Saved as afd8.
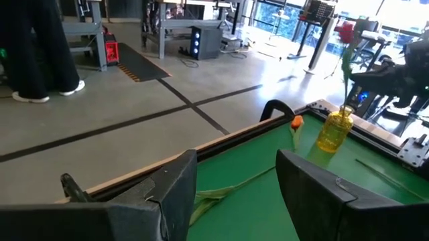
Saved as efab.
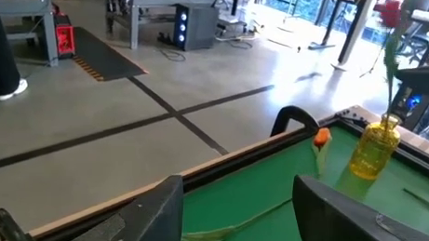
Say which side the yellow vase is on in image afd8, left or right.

right

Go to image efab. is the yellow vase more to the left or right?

right

